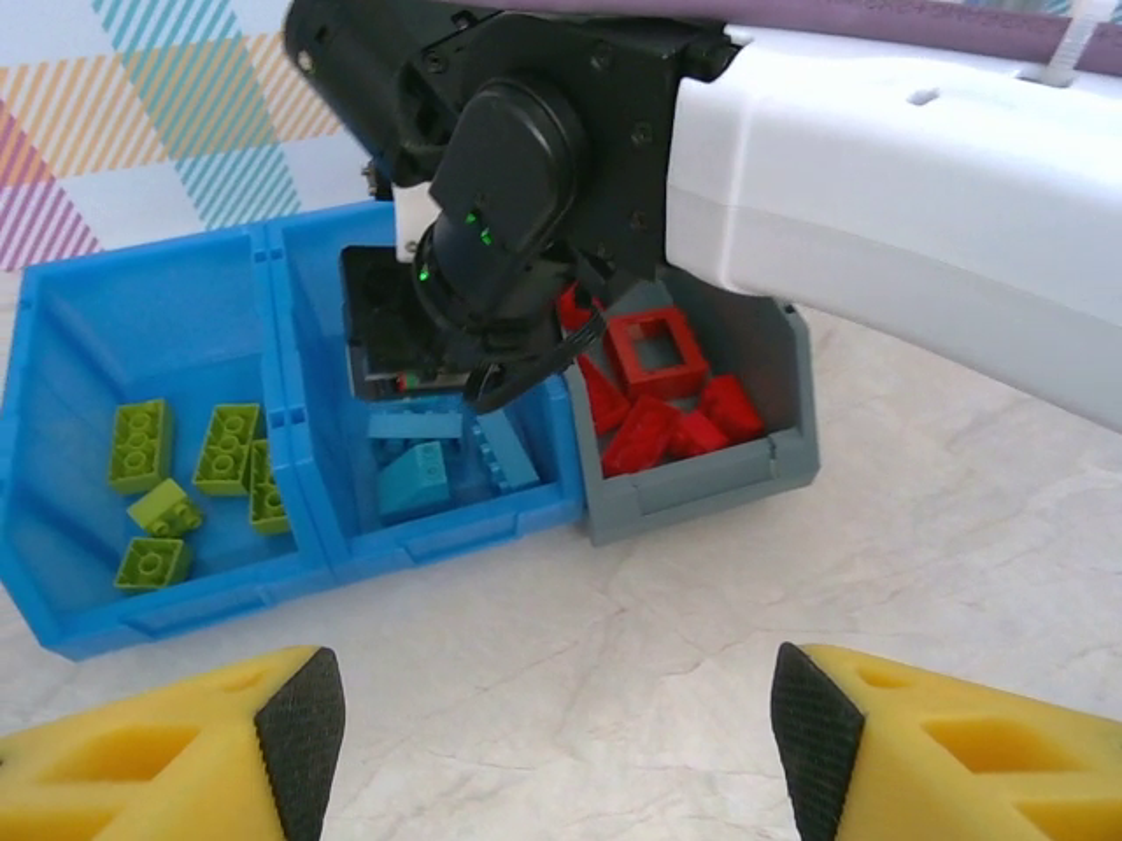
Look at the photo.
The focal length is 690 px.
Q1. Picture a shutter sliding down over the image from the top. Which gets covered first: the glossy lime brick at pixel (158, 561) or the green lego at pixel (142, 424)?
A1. the green lego

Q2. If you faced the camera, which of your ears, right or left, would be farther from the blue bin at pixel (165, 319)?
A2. left

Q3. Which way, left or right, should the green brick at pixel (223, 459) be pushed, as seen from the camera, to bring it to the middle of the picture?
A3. right

